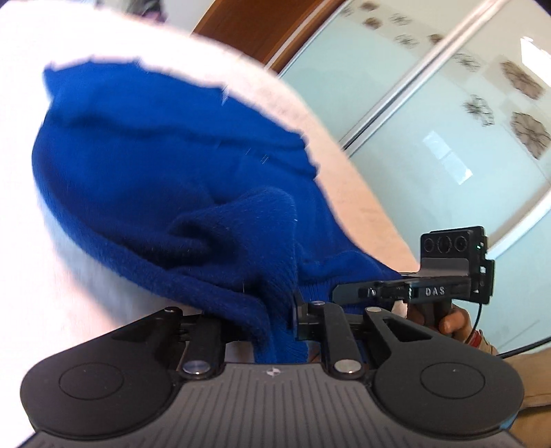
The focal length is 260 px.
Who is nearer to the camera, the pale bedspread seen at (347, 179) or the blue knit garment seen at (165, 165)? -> blue knit garment
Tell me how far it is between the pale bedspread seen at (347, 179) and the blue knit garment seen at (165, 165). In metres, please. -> 0.460
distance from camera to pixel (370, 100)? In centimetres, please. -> 99.9
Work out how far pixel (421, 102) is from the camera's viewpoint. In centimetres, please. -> 83.3
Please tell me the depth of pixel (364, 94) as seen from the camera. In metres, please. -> 1.023
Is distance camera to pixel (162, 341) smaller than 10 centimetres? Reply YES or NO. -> YES.
